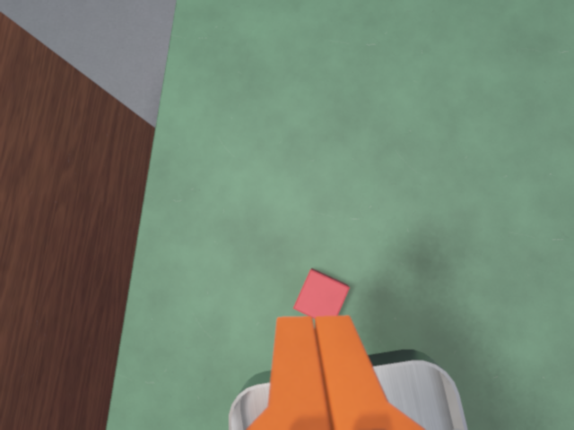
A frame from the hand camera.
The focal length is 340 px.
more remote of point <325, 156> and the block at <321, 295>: Point <325, 156>.
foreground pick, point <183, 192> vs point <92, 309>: Point <183, 192>.
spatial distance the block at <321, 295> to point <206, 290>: 11 cm.
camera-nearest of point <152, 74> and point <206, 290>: Point <206, 290>.
